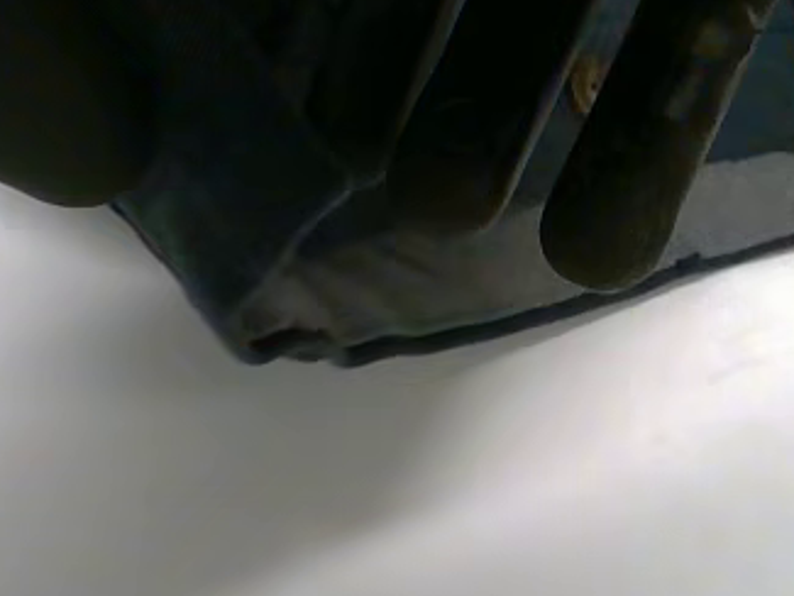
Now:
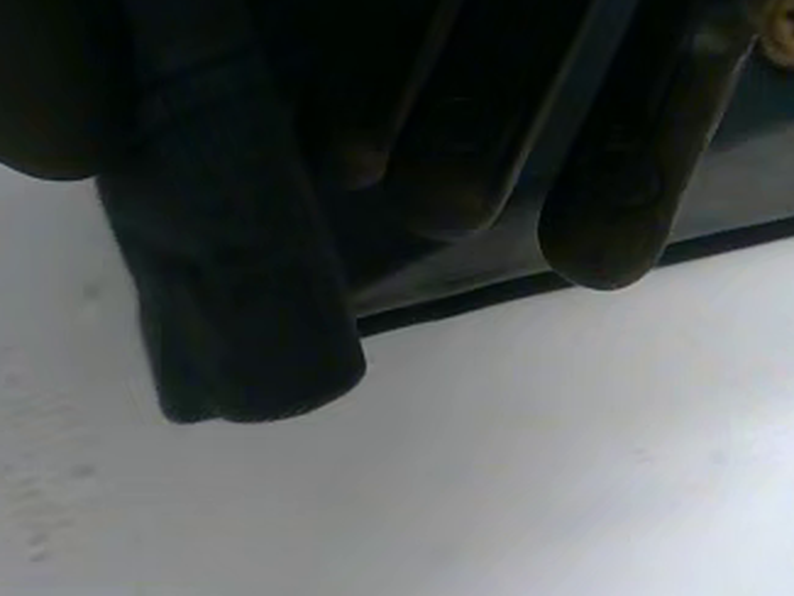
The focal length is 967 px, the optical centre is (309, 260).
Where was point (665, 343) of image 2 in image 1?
[398, 527]
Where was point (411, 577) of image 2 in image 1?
out of view
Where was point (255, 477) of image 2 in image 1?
out of view
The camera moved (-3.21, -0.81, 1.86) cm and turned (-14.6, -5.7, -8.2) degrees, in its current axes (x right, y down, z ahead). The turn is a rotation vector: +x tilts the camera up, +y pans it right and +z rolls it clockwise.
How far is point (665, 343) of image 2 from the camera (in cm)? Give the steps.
Same point in image 1: (398, 527)
Lens distortion: small
With the camera's turn undone = (398, 527) rotated by (14.6, 5.7, 8.2) degrees = (470, 293)
Disparity in x = 470 - 665 = -195 px
Pixels from centre = 470 - 309 = 161 px
Depth = (focal length * move right - pixels from centre * move ahead) / disparity = (967 * (-3.21) - 161 * 1.86) / (-195) = (-3104.07 - 299.46) / (-195) = -3403.53 / (-195) = 17.5 cm
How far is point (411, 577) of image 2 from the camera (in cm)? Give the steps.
Same point in image 1: out of view, so can't triangulate
Depth by eye ~ 15.3 cm
